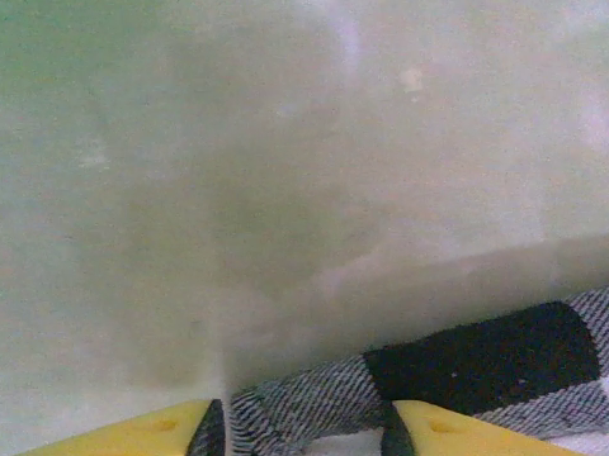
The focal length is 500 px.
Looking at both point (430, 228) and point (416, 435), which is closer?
point (416, 435)

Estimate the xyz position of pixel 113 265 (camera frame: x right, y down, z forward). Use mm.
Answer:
(-36, 7, 93)

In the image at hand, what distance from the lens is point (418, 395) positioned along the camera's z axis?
0.094m

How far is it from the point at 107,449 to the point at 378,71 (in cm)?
7.4

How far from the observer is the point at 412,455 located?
0.077 m

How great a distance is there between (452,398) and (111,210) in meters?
0.072

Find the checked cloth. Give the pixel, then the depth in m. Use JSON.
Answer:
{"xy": [486, 359], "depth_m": 0.096}

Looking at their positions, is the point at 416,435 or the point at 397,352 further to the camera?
the point at 397,352

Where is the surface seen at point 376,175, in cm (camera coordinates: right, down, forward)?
(1.3, -1.0, 9.3)

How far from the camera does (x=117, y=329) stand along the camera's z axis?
0.317ft

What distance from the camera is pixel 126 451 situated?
6.9cm

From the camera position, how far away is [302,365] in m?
0.103

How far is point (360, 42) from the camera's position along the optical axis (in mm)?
86

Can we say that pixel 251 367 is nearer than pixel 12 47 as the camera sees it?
No

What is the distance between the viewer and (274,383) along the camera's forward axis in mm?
100

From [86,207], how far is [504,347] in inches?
3.26

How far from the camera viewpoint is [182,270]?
0.310 ft

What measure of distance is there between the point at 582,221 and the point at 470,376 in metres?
0.038
